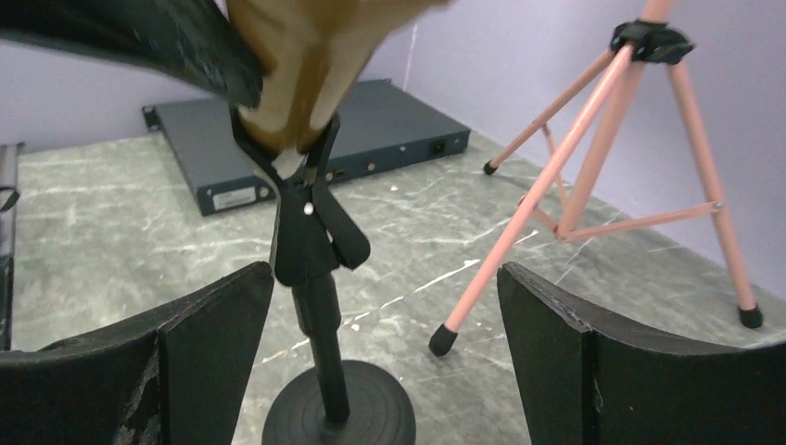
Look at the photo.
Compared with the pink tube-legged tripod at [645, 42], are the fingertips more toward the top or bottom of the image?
Bottom.

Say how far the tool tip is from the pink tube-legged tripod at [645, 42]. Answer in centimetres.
31.6 cm.

